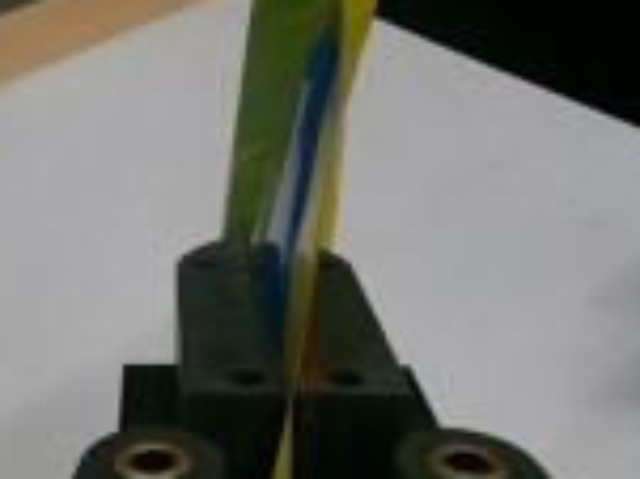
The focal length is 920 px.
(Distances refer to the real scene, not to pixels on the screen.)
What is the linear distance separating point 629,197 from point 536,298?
0.103 meters

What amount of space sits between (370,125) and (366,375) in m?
0.418

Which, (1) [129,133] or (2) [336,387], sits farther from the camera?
(1) [129,133]

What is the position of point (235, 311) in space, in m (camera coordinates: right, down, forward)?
(-0.009, 0.008, 0.096)

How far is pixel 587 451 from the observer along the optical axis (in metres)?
0.350

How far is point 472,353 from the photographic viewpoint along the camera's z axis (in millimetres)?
378

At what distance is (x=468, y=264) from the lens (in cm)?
42.1

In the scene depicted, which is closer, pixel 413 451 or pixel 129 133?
pixel 413 451

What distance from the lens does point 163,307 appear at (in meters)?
0.367

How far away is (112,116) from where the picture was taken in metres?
0.465

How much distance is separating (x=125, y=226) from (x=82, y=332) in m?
0.068

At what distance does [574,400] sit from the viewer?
0.369 meters

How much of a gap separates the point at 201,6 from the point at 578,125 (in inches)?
9.14

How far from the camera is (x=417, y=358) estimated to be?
1.216 feet

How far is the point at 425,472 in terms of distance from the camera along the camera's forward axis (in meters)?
0.073

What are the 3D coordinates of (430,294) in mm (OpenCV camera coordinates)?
(44, 24, 402)
